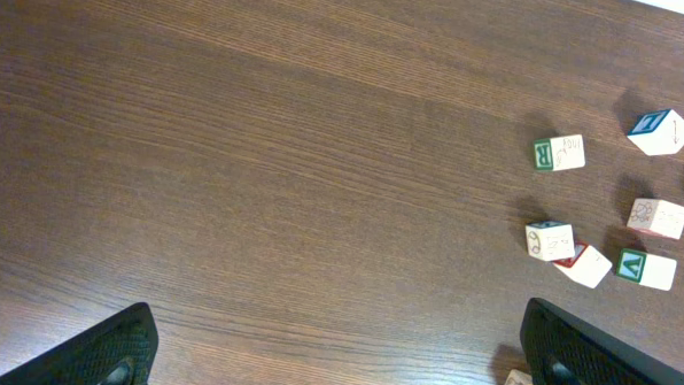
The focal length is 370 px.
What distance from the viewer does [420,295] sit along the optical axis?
37.0cm

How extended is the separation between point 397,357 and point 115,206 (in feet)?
1.015

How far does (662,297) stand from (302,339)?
37.6 centimetres

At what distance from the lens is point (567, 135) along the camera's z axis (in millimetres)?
374

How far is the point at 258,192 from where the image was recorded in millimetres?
357

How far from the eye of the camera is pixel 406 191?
1.200ft

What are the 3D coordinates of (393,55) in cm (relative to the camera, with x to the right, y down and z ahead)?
(5.0, -13.3, 36.2)

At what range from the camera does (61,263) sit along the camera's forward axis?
0.348 metres

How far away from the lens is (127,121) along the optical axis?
34.8 centimetres

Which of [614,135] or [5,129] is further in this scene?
[614,135]

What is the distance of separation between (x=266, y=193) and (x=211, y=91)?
0.110 metres

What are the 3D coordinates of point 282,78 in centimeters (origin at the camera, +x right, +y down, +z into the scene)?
(-5.7, -10.9, 35.6)

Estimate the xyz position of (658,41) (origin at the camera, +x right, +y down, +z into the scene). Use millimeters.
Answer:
(325, -154, 377)

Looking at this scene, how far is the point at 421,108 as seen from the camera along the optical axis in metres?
0.365

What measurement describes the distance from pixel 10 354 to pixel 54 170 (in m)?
0.177

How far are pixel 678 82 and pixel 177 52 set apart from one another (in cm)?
50.5

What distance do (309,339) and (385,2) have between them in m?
0.336

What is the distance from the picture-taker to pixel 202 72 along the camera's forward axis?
13.82 inches

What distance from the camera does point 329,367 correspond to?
14.42 inches

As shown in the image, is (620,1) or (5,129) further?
(620,1)
